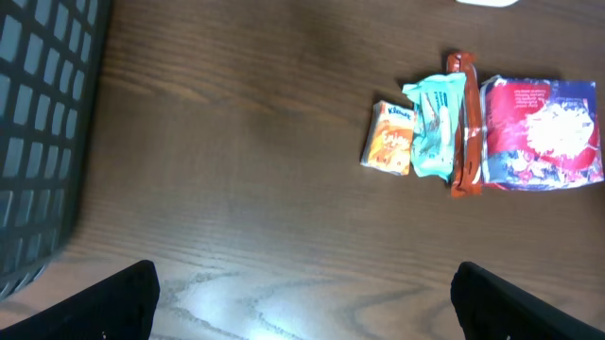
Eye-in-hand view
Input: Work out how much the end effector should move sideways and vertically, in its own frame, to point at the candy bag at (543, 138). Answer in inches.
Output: right by 10.2 in; down by 1.7 in
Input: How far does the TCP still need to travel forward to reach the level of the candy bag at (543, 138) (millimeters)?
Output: 243 mm
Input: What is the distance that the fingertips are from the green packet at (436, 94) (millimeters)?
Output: 306 mm
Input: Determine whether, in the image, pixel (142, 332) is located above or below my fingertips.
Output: below
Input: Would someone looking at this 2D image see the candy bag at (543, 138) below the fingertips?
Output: no
